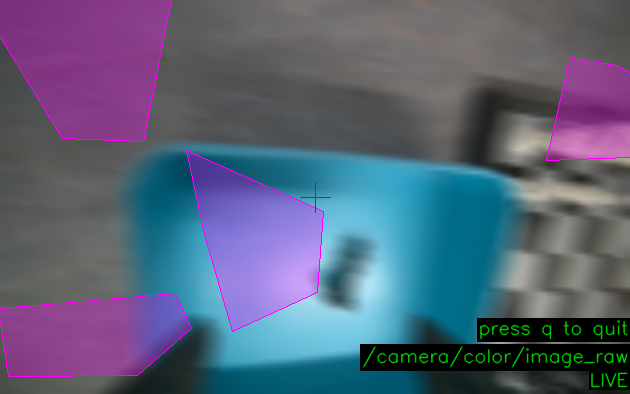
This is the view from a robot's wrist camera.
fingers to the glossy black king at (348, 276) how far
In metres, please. 0.068
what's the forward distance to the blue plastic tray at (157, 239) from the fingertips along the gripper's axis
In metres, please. 0.025
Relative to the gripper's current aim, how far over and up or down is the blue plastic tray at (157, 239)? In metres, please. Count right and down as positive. (-0.073, -0.026)
